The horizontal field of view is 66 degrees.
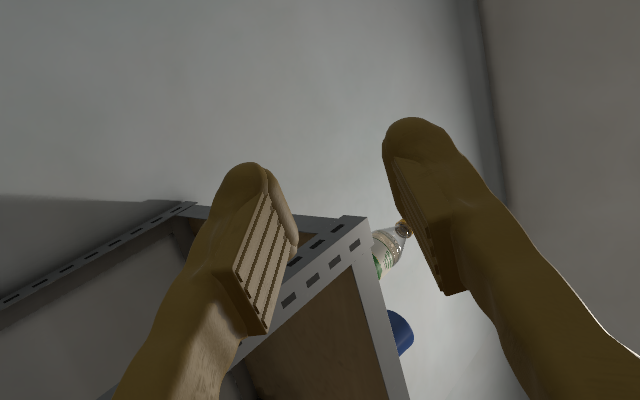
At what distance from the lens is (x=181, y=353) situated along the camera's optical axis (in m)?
0.090

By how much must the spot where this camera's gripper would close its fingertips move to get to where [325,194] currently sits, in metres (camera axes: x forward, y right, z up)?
(0.993, 0.008, 0.009)

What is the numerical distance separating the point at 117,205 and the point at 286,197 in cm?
36.3

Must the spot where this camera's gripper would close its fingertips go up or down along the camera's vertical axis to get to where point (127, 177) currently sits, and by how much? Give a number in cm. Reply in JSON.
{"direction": "up", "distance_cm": 3.3}

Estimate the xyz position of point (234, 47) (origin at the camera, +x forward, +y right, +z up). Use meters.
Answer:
(0.925, -0.161, 0.287)

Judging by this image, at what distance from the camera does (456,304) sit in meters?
1.618

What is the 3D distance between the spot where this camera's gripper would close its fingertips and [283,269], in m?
0.027

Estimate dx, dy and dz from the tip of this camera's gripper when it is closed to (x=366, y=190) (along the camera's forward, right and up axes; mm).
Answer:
(1104, 112, 21)

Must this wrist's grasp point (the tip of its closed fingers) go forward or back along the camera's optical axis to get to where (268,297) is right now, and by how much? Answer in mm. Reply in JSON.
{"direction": "back", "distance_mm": 19}

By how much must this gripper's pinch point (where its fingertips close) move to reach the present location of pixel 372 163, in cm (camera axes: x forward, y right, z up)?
(111.7, 12.9, 9.0)

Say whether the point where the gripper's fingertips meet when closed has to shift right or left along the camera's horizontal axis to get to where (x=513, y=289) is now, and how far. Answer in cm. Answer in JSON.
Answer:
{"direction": "right", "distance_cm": 2.5}

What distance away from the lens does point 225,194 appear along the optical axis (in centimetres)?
12.6

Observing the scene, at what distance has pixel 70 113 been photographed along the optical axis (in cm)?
71.9

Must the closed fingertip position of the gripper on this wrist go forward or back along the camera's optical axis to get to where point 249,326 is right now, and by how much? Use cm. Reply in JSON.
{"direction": "back", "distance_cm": 2.4}

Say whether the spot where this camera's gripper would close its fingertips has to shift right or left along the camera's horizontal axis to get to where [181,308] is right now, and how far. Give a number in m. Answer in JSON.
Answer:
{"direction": "left", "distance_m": 0.033}

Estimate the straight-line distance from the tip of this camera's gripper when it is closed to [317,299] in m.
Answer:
0.591

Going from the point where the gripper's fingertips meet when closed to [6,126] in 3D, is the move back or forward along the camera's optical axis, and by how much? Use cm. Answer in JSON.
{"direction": "forward", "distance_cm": 52.5}

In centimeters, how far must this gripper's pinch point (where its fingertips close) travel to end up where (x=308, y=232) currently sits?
46.5

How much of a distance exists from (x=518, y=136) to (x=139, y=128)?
1.368 m

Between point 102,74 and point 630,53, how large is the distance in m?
1.410
